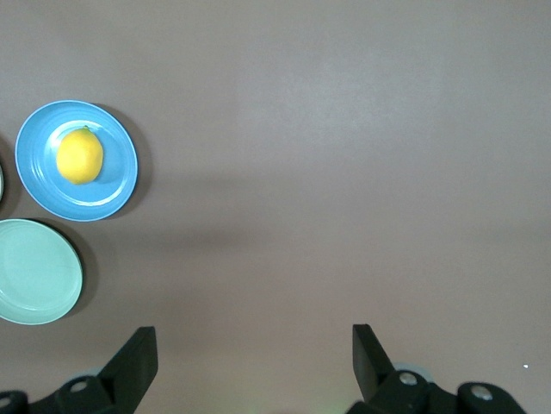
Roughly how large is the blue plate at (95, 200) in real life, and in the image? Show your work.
Real size ≈ 20.3 cm
Opposite edges: (31, 115), (121, 206)
Size in pixels = √((121 − 31)² + (206 − 115)²) = 128 px
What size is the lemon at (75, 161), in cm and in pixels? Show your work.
Real size ≈ 7.6 cm
Opposite edges: (62, 175), (97, 140)
Size in pixels = √((97 − 62)² + (175 − 140)²) = 49 px
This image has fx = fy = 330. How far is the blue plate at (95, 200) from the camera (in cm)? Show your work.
Depth = focal length × real size / size in pixels = 330 × 20.3 / 128 = 52.3 cm
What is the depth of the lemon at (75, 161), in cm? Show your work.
Depth = focal length × real size / size in pixels = 330 × 7.6 / 49 = 51.2 cm
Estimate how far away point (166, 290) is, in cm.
61.7
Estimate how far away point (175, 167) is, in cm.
57.5
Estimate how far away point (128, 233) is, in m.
0.597
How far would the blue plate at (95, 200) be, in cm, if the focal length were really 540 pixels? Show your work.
Depth = focal length × real size / size in pixels = 540 × 20.3 / 128 = 85.6 cm
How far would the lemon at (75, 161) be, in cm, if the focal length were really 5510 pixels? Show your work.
Depth = focal length × real size / size in pixels = 5510 × 7.6 / 49 = 854.6 cm
